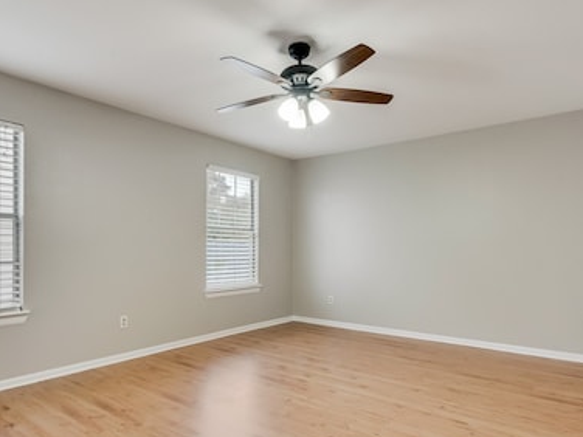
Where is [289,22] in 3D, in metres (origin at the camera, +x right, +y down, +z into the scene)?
(-0.01, -1.18, 2.54)

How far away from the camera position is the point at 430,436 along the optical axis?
7.84 feet

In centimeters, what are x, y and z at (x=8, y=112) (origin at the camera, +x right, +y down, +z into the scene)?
(-230, -85, 338)

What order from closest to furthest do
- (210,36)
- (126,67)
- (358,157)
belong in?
(210,36), (126,67), (358,157)

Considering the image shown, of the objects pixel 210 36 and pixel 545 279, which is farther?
pixel 545 279

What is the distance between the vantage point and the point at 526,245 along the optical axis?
4334 millimetres

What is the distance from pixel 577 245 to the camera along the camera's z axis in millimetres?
4066

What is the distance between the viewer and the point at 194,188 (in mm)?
4885

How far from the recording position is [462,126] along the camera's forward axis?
183 inches

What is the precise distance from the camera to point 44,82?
3542mm

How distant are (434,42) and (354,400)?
2.61 m

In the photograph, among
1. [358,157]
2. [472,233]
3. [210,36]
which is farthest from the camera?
[358,157]

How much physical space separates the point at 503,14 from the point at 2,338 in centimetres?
425

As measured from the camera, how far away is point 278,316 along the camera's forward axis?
601 cm

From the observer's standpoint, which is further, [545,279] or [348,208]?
[348,208]

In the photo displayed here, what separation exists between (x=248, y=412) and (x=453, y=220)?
3319 millimetres

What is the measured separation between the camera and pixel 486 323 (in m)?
4.51

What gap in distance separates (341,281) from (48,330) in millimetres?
3609

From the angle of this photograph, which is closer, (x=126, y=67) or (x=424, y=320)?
(x=126, y=67)

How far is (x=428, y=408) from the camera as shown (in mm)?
2823

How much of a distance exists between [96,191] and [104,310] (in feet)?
3.81

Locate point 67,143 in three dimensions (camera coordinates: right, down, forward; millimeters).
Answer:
(-2040, -673, 3761)

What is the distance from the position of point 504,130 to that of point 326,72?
2936 millimetres
